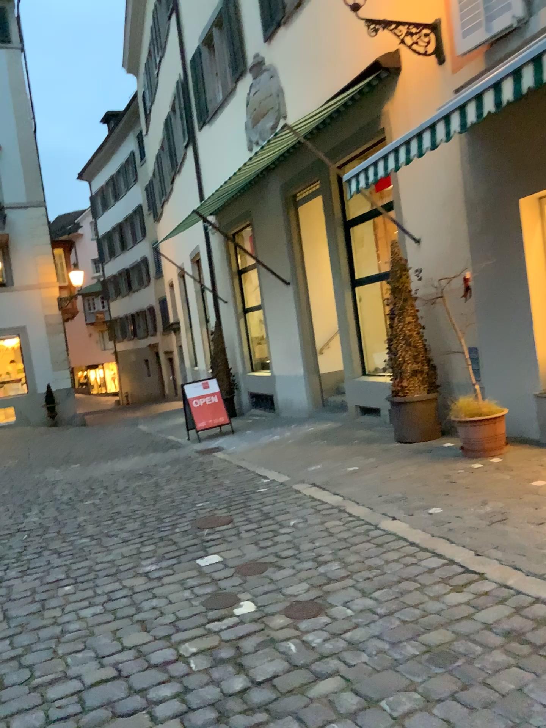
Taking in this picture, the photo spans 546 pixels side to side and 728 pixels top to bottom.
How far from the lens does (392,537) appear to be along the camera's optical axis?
12.5ft

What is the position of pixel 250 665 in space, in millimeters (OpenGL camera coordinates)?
(-89, -1278, -2494)

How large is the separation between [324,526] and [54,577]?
1795 mm

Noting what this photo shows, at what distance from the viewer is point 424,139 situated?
14.1ft

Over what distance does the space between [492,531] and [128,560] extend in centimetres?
229

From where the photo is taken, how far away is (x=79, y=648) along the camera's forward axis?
2.81 metres

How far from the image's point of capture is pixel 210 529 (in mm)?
4461

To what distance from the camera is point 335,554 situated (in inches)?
144

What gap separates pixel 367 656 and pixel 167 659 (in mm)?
856

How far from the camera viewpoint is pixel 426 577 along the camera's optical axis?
3.14 m

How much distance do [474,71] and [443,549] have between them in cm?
295

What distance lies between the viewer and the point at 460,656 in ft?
7.73

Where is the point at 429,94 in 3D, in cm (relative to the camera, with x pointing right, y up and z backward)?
(114, 189, -436)

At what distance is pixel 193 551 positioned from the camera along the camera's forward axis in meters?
3.99

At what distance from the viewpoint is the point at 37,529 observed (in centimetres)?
488

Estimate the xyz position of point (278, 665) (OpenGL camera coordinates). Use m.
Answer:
(0.03, -1.27, -2.47)
